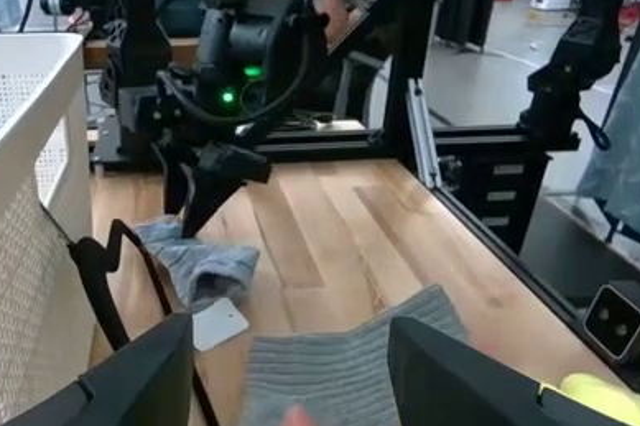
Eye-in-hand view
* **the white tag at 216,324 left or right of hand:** left
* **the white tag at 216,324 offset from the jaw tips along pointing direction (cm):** 29.8
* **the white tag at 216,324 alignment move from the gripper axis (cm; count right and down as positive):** (-3.4, 14.8)
